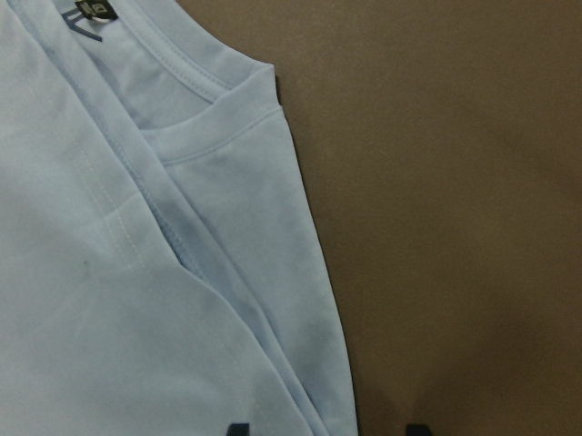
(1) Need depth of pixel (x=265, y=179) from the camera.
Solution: About 0.171 m.
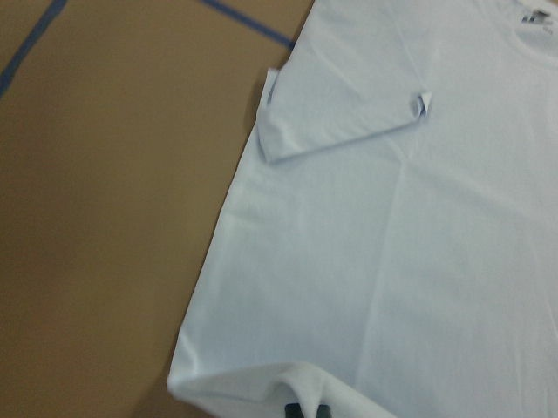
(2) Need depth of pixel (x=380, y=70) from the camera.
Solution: About 0.384 m.
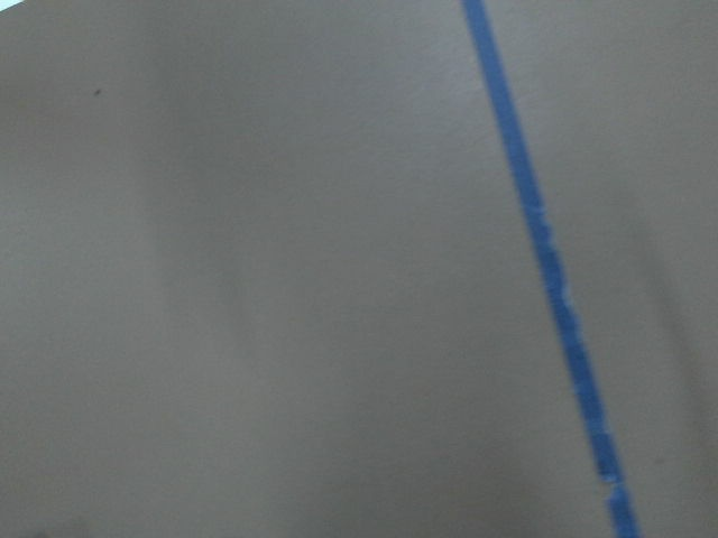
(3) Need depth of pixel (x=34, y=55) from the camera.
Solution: About 0.327 m.
